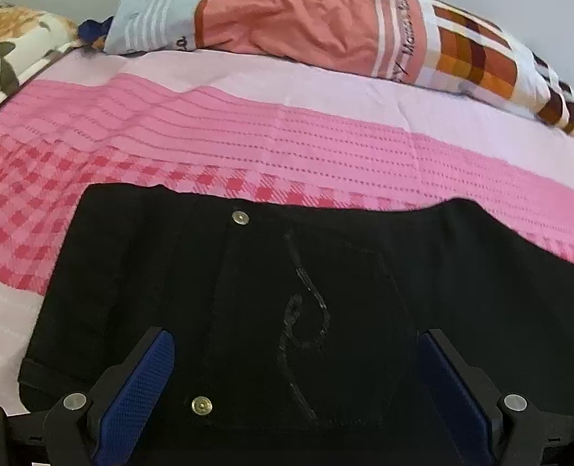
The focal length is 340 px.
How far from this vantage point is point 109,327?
5.93 inches

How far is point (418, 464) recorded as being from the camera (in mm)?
143

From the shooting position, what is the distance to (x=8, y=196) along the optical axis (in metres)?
0.218

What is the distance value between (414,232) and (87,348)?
229 mm

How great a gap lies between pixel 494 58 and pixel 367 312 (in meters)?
0.505

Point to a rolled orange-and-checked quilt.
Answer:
[347, 26]

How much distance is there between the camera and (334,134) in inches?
13.59

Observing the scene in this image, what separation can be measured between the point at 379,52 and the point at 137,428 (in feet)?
1.674

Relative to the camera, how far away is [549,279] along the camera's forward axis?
239mm

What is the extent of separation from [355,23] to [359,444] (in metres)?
0.509

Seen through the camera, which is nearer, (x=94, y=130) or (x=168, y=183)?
(x=168, y=183)

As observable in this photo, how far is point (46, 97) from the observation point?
33.4 centimetres

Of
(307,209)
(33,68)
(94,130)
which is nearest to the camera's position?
(307,209)

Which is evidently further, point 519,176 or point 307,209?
point 519,176

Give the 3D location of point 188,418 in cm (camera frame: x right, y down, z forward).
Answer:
(-4.9, 9.1, 14.3)

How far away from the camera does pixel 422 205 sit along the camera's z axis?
29.2 centimetres

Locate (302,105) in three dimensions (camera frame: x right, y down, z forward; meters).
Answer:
(0.018, -0.149, 0.376)

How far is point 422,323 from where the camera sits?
0.647 ft

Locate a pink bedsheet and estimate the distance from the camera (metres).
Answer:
(238, 130), 0.327 metres
